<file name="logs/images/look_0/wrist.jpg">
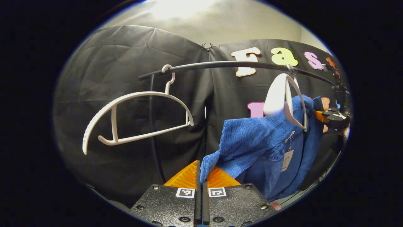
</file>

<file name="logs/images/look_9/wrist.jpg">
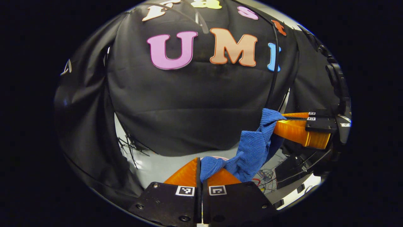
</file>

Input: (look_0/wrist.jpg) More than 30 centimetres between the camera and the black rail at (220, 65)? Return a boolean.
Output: False
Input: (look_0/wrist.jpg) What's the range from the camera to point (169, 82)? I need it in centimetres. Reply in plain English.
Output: Depth: 22.4 centimetres.
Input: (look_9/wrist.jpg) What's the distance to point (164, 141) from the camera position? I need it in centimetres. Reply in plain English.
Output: Around 83.9 centimetres.
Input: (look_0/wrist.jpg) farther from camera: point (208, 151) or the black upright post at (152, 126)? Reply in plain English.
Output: point (208, 151)
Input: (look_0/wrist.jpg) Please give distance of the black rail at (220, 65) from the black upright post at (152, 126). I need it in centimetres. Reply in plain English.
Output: Roughly 22.7 centimetres.
